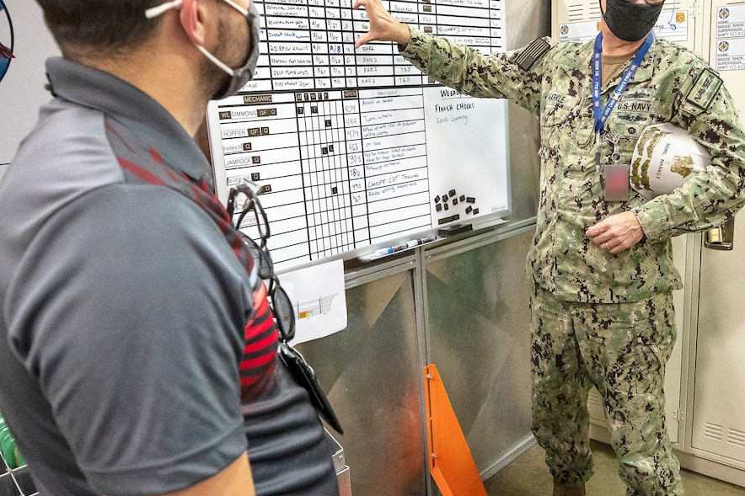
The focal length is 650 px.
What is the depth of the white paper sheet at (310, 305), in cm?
187.6
